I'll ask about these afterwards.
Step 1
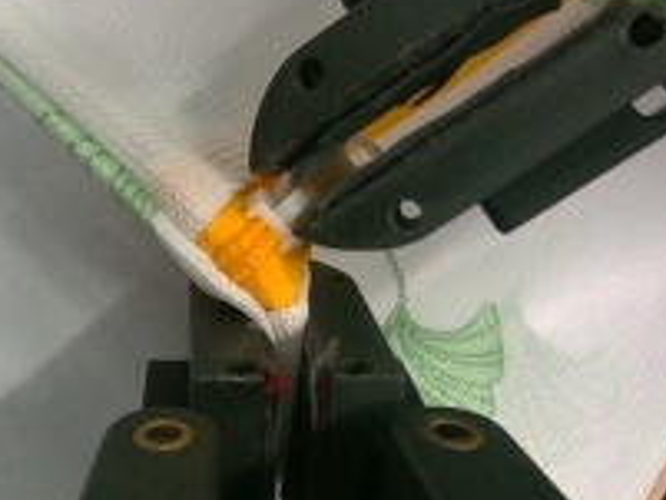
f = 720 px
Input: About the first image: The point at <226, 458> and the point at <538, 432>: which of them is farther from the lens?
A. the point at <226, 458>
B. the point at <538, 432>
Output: B
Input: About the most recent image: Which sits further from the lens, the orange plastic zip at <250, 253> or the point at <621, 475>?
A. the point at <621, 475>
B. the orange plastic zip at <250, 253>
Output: A
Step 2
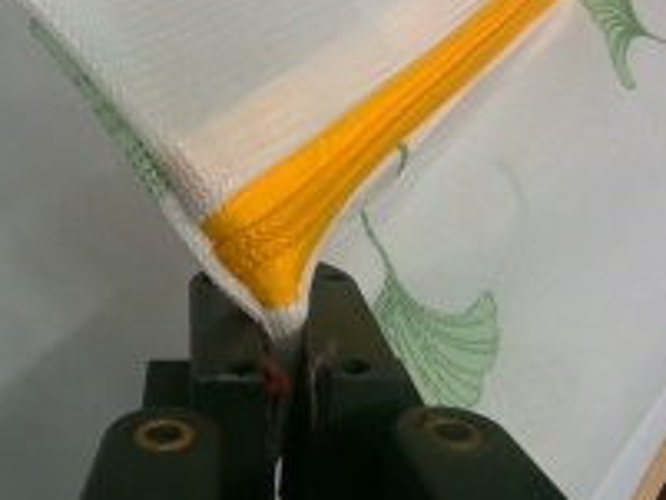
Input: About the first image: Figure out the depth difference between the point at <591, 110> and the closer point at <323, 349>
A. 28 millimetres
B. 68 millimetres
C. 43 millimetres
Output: A
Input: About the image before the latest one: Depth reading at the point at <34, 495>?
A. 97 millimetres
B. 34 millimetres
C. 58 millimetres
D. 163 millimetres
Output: A
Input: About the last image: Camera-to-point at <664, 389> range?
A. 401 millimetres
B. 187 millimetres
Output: B
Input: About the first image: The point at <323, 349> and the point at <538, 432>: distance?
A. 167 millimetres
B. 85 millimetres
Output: B
